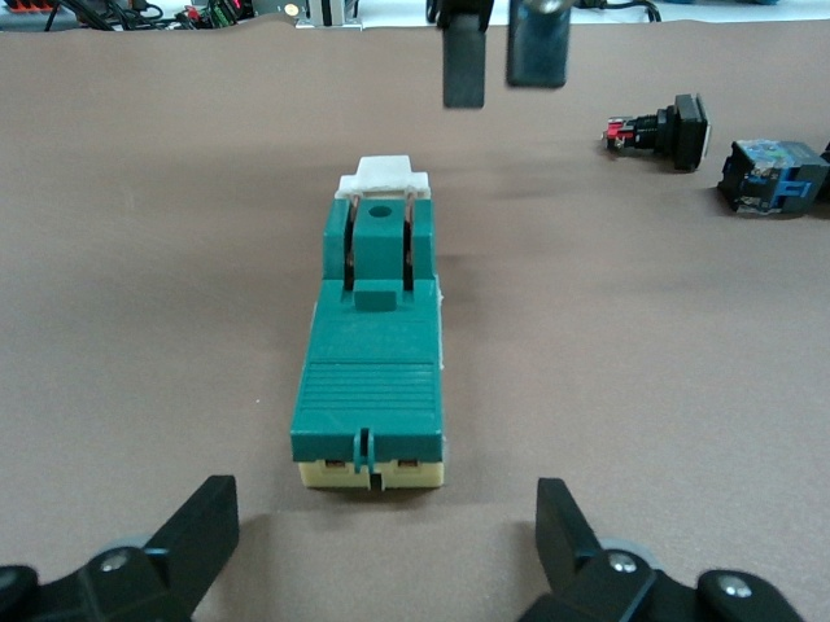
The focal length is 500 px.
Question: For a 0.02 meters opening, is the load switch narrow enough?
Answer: No

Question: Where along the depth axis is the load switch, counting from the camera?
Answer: About 0.161 meters

